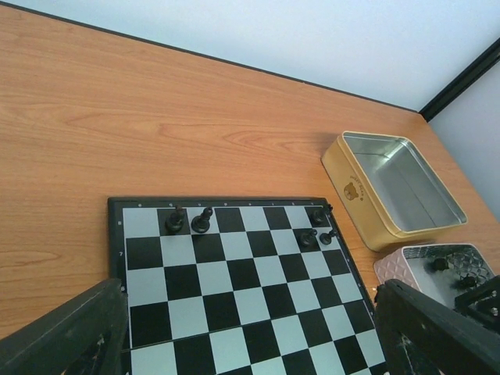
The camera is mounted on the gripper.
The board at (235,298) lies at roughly 29.2 cm from the camera.
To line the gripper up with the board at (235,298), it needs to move 1.5 cm left.
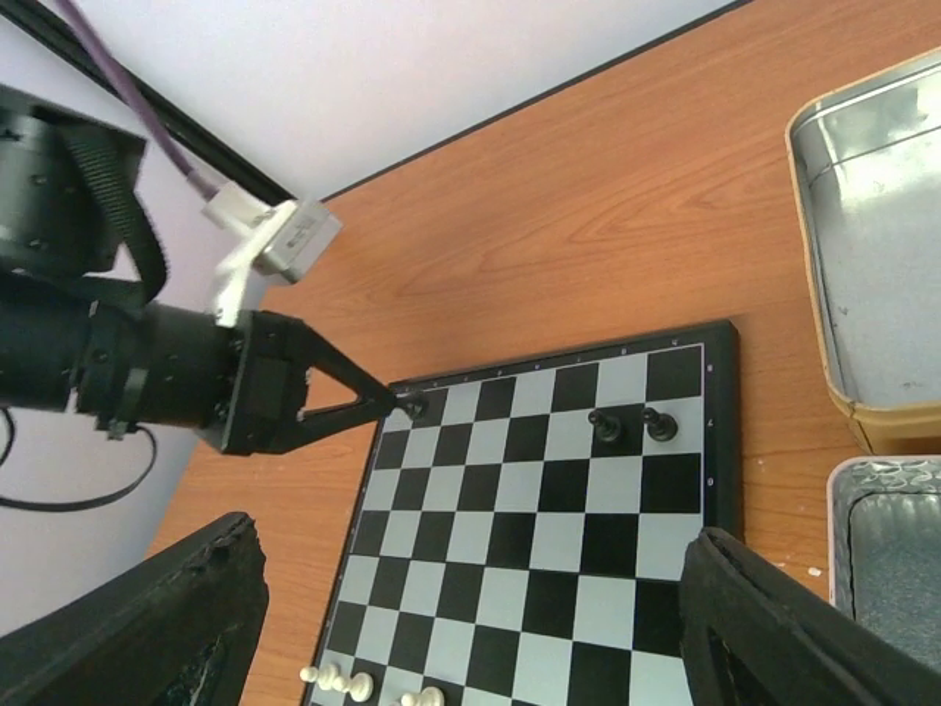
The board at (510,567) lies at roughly 33.0 cm from the camera.
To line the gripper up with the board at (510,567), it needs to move 2.0 cm right.
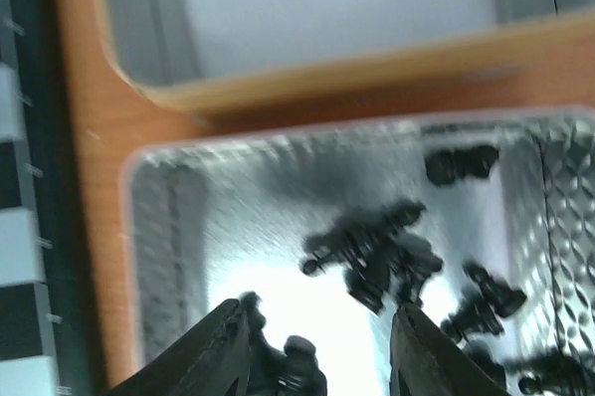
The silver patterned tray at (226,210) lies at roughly 18.1 cm from the camera.
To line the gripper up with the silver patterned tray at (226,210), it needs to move 4.5 cm left.
